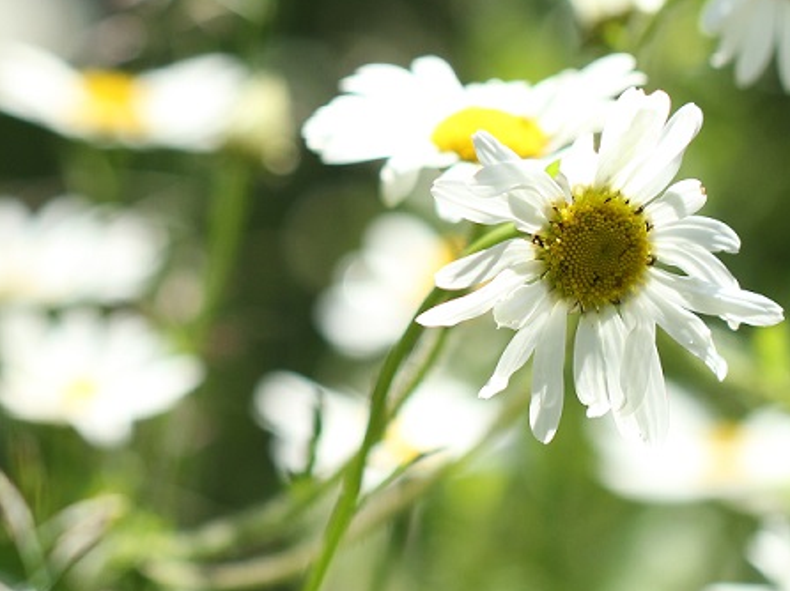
Camera-to-drooping daisy near x=596, y=266 range? [inches] Round it. Leave out the unit.
13

how about the spot at pixel x=594, y=188, is it farther than 26 in from the camera
Reply YES or NO.
NO

At what distance from the camera does the spot at pixel x=356, y=137 appear? [inches] Round it. Leave out the unit.
14

